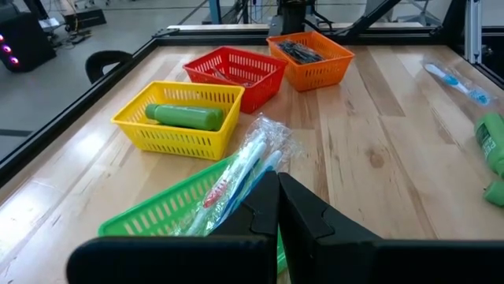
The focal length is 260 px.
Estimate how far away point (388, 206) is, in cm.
27.1
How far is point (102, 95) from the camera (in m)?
0.49
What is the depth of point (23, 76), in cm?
243.3
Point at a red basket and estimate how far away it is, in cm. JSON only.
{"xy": [253, 70], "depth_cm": 48.0}
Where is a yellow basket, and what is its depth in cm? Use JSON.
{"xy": [201, 144], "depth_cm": 32.4}
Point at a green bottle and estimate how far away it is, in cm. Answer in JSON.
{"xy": [489, 127], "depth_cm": 31.3}
